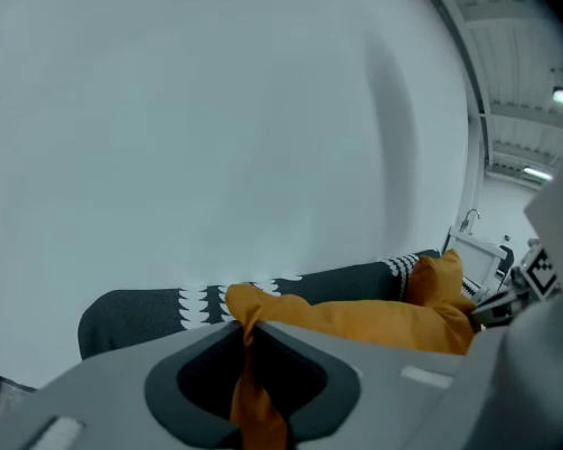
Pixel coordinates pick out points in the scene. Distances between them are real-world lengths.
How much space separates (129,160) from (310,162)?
0.994 ft

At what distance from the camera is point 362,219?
44.1 centimetres

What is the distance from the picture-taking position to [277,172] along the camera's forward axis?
0.292m

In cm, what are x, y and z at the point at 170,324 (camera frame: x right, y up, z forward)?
(-16.7, -15.2, 19.7)

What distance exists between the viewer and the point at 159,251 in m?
0.220

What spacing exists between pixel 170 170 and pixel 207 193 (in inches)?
2.53

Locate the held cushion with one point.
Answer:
[367,319]

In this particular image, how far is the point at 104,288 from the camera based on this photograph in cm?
17.7

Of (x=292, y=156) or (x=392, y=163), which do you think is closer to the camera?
(x=292, y=156)

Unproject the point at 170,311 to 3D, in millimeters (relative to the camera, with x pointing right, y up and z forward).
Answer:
(-171, -135, 206)

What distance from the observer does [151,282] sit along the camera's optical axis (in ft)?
0.725

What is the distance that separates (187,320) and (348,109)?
52.0 centimetres

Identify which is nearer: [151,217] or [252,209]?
[151,217]

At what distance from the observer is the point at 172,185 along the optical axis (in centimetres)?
21.3

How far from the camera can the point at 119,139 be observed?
158mm

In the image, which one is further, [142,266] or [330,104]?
[330,104]

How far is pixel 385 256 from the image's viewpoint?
56.1 cm

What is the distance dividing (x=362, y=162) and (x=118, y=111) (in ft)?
1.576
